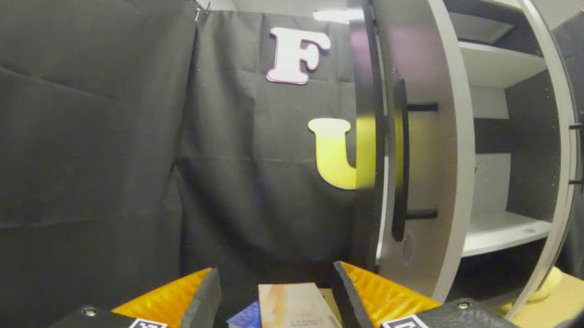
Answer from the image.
Determine the distance from the surface at x=84, y=197 to the surface at x=339, y=110. Give it in centimeters. Number only.
97.9

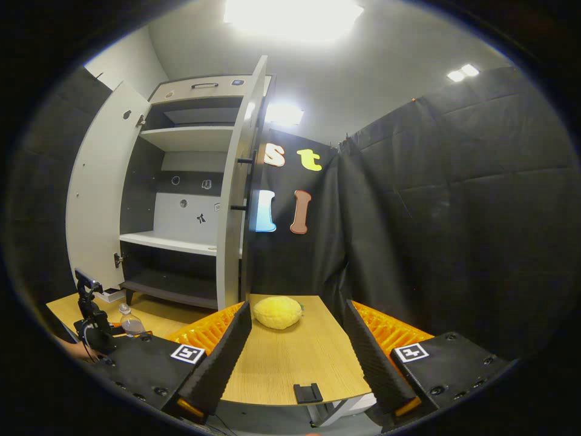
Determine the distance from the surface at x=327, y=283 to the surface at x=454, y=188. Give it in centimeters. Number only.
105.7

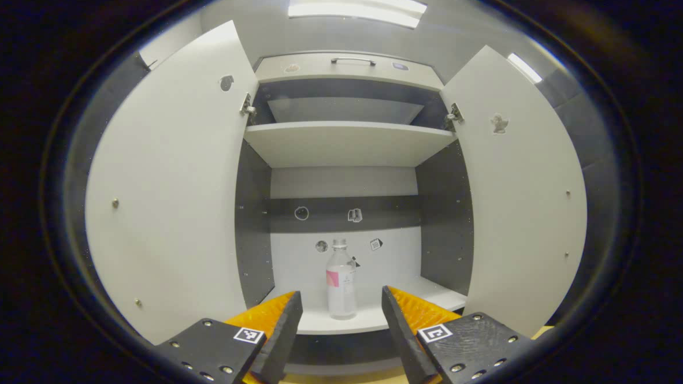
Determine the distance from the smooth white cabinet shelf at pixel x=370, y=319 to the surface at x=266, y=192. Give it in centimeters. Number only.
47.6

